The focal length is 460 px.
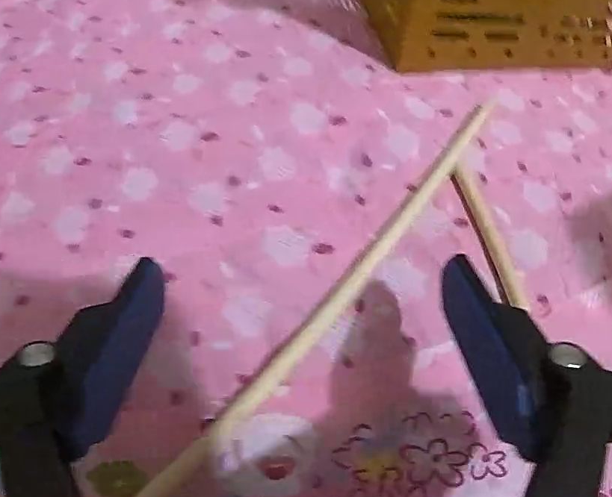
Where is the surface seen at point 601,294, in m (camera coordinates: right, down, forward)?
(0.112, 0.023, 0.151)

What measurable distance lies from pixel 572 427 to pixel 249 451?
0.09m

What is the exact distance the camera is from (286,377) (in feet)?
0.44

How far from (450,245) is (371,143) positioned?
0.05m

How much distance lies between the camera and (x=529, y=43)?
20.2cm

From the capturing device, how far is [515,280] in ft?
0.49

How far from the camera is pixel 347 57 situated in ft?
0.69

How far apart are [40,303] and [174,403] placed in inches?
2.28

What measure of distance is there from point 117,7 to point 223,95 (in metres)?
0.11

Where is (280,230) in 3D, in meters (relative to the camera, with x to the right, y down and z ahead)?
(-0.009, -0.006, 0.161)

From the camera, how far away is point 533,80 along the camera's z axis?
213 millimetres

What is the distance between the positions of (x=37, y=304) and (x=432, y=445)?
0.437 ft

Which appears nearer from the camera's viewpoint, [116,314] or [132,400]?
[116,314]

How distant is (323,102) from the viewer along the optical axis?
0.634 ft

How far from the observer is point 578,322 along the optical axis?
14.5 cm

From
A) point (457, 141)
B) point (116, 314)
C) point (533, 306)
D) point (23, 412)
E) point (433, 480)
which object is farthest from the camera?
point (457, 141)

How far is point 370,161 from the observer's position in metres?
0.18

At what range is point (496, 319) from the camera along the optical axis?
91 millimetres

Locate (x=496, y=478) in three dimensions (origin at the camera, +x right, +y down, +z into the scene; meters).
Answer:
(0.056, 0.073, 0.120)

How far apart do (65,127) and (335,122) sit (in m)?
0.12

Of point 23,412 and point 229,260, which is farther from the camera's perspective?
point 229,260

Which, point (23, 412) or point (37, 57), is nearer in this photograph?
point (23, 412)

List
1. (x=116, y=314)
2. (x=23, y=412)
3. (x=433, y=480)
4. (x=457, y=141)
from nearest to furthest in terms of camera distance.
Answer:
(x=23, y=412) < (x=116, y=314) < (x=433, y=480) < (x=457, y=141)
